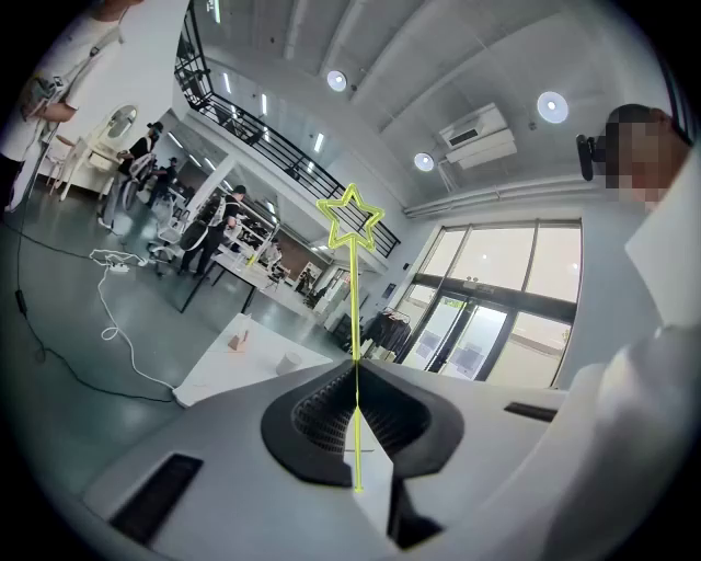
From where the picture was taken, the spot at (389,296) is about 13.7 feet away.
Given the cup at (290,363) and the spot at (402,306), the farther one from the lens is the spot at (402,306).
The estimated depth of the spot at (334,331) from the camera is 14.8 feet.
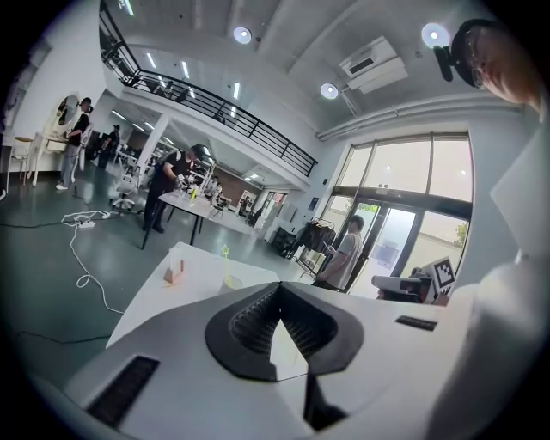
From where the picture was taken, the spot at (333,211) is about 11.9 feet away.
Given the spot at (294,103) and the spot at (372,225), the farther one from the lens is the spot at (294,103).
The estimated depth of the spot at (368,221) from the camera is 8.7 feet.
